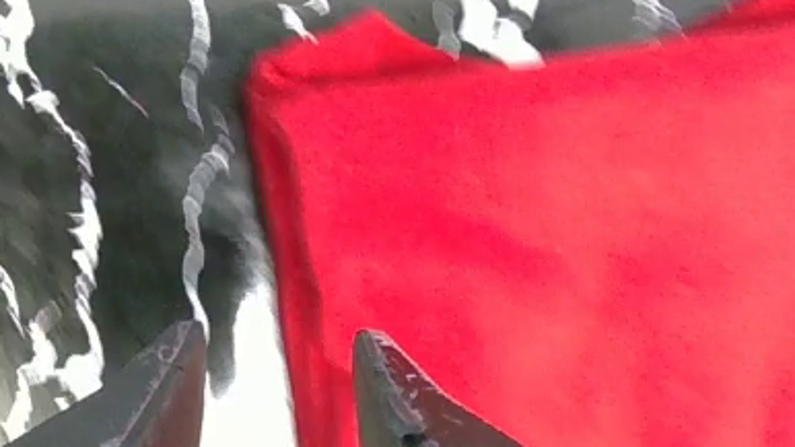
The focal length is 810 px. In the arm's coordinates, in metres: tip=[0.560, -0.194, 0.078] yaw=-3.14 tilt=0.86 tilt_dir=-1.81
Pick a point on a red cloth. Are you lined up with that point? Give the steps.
Red cloth: pixel (664, 256)
Going straight down, the gripper lands at: (218, 314)
Offset right in the image ≈ 0.110 m
Offset up in the image ≈ 0.017 m
Image right, in the arm's axes = (cos(yaw), sin(yaw)) = (cos(-3.14), sin(-3.14)) = (-1.000, -0.002)
Image up, in the arm's axes = (-sin(yaw), cos(yaw)) = (0.002, -1.000)
Move = offset right × image right + offset up × image up = 0.110 × (-1.000, -0.002) + 0.017 × (0.002, -1.000) = (-0.110, -0.017) m
New position = tip + move = (0.560, -0.194) + (-0.110, -0.017) = (0.450, -0.211) m
Distance to move = √((-0.110)² + (-0.017)²) = 0.111 m
Lined up (within 0.02 m)? 0.111 ≥ 0.02, so no
